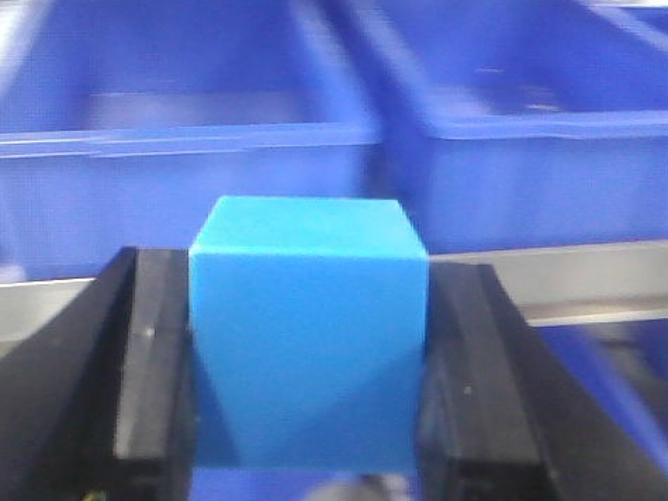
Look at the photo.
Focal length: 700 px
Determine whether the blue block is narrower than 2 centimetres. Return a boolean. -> false
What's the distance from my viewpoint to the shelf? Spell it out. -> seventy-two centimetres
